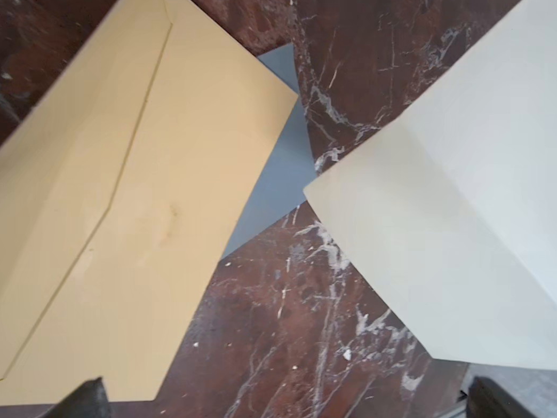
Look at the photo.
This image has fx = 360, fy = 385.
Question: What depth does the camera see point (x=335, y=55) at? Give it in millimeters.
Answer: 263

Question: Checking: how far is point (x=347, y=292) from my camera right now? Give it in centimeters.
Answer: 35.8

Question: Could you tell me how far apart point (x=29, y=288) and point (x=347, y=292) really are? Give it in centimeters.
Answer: 26.2

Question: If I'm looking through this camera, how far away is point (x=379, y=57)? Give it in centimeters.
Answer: 29.2

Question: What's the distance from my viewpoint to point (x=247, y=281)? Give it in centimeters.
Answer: 27.5

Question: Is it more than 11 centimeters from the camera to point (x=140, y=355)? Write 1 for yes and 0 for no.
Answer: 1

